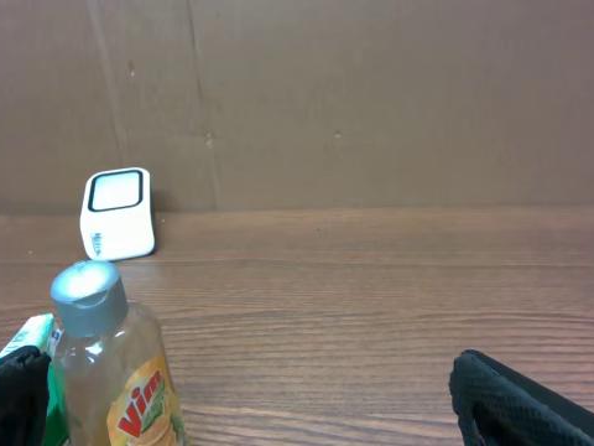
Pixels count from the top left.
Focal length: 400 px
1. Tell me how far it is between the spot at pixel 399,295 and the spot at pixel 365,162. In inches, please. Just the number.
9.4
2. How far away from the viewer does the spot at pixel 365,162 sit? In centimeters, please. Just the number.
60.4
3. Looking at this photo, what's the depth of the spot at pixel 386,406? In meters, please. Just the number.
0.305
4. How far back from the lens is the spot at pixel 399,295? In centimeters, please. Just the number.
43.0
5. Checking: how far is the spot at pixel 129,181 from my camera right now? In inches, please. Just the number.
21.5
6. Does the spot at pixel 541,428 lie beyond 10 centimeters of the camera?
no
